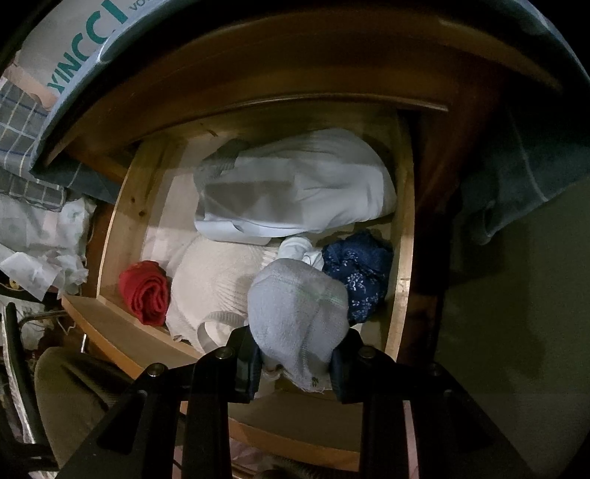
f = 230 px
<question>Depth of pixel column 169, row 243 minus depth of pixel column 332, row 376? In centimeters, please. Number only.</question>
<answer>20.9</answer>
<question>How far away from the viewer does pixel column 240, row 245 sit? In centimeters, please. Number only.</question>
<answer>19.0</answer>
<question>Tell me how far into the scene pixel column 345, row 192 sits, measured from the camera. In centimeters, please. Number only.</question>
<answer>18.3</answer>
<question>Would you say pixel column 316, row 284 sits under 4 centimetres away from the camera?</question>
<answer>no</answer>
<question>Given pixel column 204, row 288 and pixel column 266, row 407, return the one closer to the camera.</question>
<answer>pixel column 266, row 407</answer>
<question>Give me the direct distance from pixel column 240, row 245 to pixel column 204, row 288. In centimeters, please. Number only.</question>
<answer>4.9</answer>
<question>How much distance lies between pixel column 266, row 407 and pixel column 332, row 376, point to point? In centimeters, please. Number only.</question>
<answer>6.5</answer>
